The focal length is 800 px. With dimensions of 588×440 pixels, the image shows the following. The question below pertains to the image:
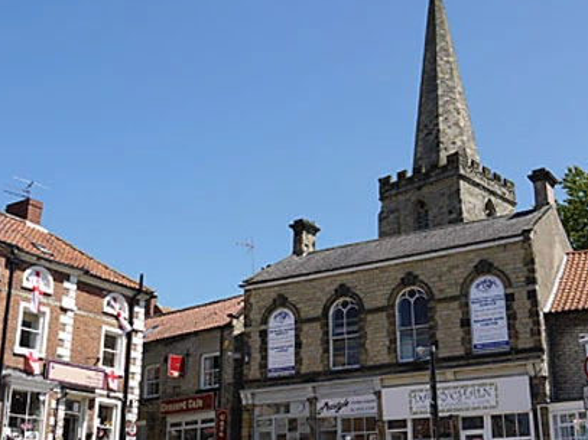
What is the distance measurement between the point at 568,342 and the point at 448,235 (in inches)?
229

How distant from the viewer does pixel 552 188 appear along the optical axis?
29154mm

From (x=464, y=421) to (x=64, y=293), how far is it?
534 inches

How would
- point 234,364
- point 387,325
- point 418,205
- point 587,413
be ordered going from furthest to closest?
1. point 418,205
2. point 234,364
3. point 387,325
4. point 587,413

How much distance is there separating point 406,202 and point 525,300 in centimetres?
2332

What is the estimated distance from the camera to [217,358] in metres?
33.9

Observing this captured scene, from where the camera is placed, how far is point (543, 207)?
28.1 m

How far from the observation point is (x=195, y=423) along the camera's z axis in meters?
33.6

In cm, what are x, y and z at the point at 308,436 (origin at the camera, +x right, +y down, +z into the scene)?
(51, 765, 2804)

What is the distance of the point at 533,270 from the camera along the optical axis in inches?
984

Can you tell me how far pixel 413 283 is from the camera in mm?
27249

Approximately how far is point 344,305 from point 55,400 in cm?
1030

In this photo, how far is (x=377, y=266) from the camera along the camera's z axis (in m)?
28.1

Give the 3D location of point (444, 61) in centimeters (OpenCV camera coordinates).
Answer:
(958, -1012, 5115)

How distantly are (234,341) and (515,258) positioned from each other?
42.3 feet

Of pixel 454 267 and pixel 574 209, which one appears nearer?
pixel 454 267

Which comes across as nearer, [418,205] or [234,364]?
[234,364]

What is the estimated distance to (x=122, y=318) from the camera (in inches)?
1110

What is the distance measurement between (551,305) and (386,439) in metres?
6.95

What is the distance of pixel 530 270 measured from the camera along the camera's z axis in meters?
25.1

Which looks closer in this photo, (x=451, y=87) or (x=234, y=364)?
(x=234, y=364)

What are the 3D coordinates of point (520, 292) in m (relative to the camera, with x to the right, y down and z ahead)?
(7.16, 2.28, 25.08)

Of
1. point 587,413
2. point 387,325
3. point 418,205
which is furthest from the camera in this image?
point 418,205
